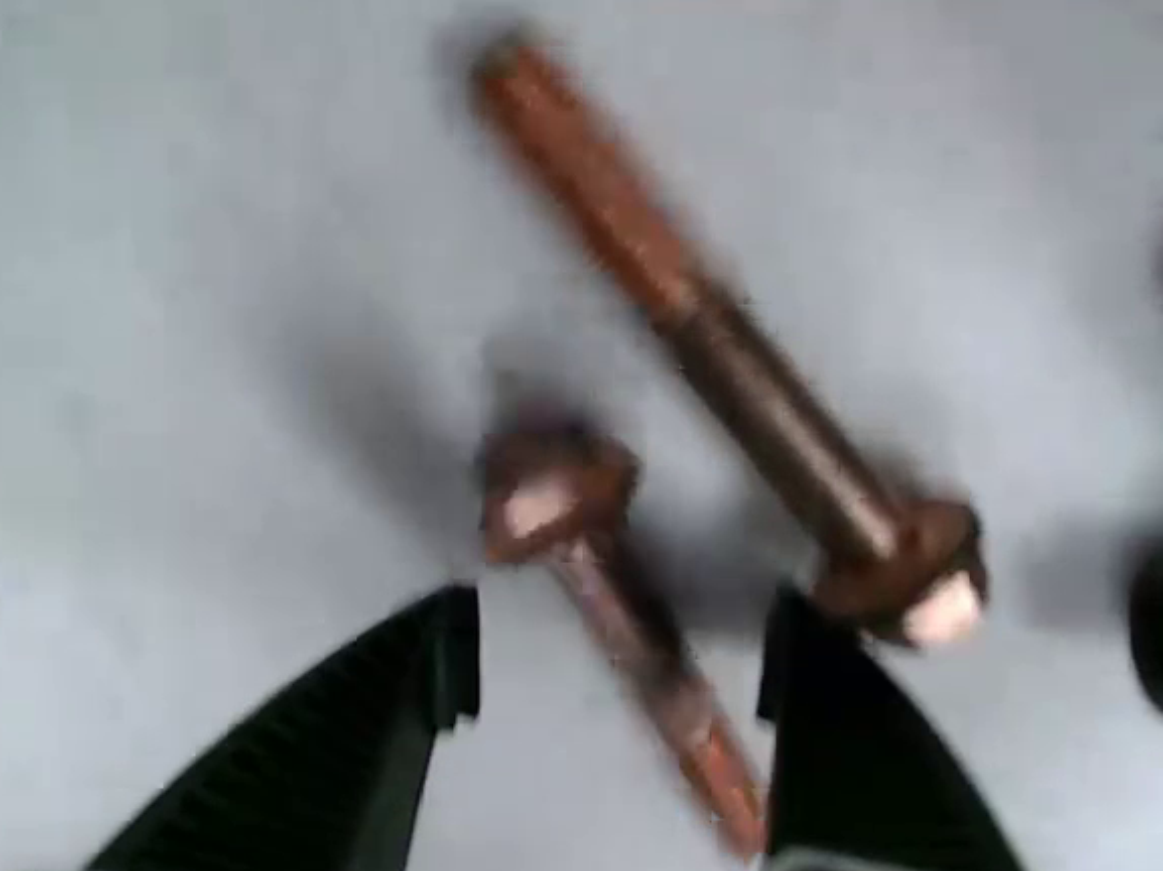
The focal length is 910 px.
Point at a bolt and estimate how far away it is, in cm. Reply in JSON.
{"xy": [901, 567], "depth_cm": 9.6}
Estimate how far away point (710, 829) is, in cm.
14.3
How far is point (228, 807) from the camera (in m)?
0.087
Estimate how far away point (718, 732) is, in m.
0.124
